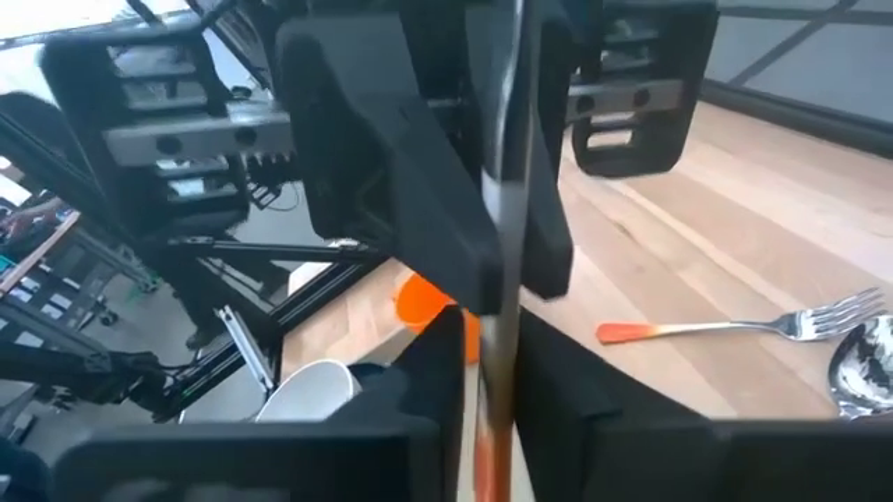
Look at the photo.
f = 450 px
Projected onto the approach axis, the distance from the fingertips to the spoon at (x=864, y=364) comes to 144 mm.
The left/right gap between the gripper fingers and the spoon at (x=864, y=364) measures 252 mm right.
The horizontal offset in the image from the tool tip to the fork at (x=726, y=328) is 216 mm right.
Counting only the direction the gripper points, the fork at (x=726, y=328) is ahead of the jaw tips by 225 mm.
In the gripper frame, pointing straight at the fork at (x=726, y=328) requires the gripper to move down.
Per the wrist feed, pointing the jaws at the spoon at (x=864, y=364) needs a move down.
